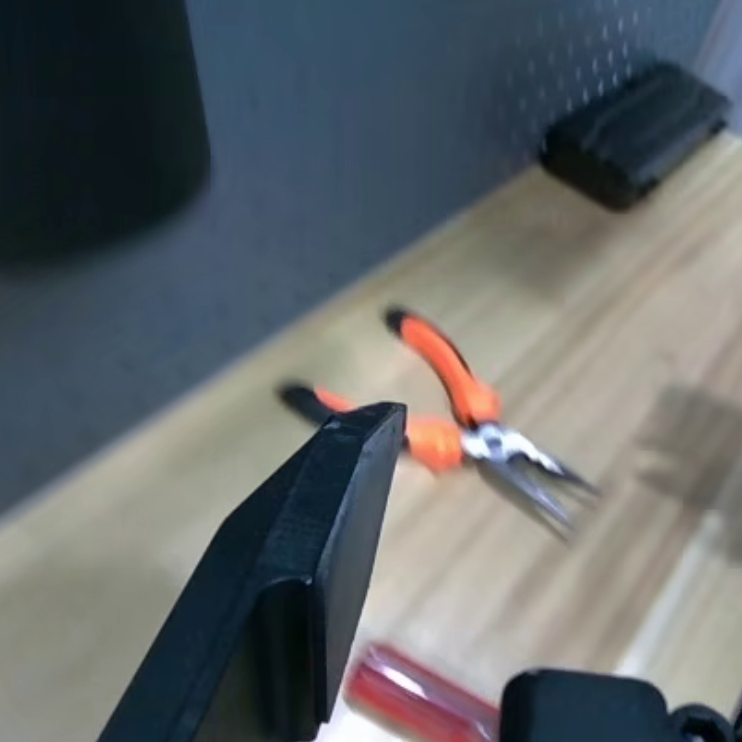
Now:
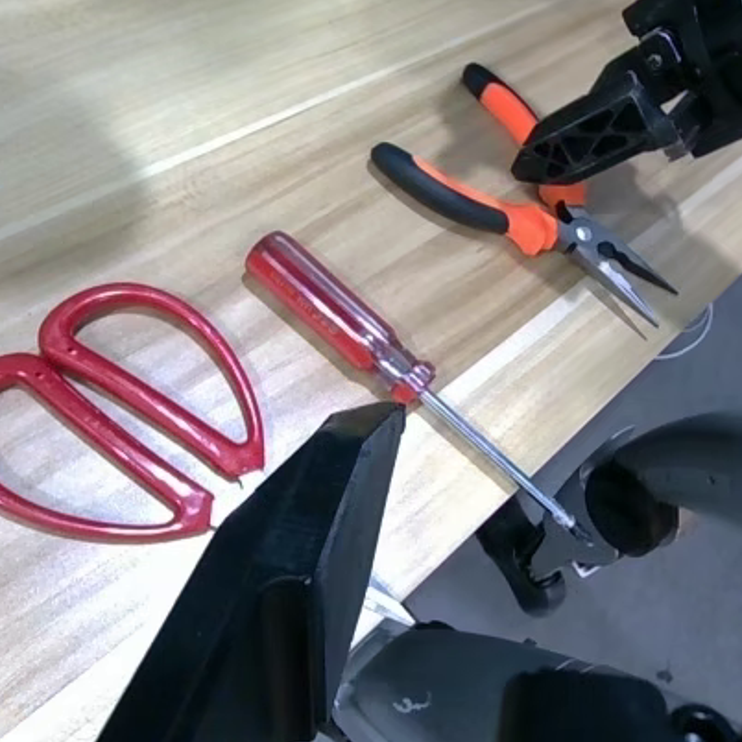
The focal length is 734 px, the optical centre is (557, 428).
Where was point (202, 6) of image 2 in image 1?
[265, 426]
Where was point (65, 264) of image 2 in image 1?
hidden
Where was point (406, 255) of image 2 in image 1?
[498, 607]
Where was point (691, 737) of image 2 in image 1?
on the gripper
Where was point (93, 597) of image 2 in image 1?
out of view
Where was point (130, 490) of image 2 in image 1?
out of view
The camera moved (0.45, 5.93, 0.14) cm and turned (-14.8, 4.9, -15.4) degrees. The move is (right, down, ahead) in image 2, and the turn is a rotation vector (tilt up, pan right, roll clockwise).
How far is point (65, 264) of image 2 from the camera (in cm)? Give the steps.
Same point in image 1: hidden, so can't triangulate
Depth by eye ≈ 26.8 cm
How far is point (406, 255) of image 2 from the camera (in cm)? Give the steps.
Same point in image 1: (498, 607)
Lens distortion: small
With the camera's turn undone = (498, 607) rotated by (14.8, -4.9, 15.4) degrees = (417, 387)
Parallax in y = 387 - 255 = 132 px
Pixels from centre = 387 - 428 = -41 px
Depth = (focal length × move down - pixels from centre × move ahead) / parallax = (734 × 5.93 - (-41) × 0.14) / 132 = (4352.62 - (-5.74)) / 132 = 4358.36 / 132 = 33.0 cm
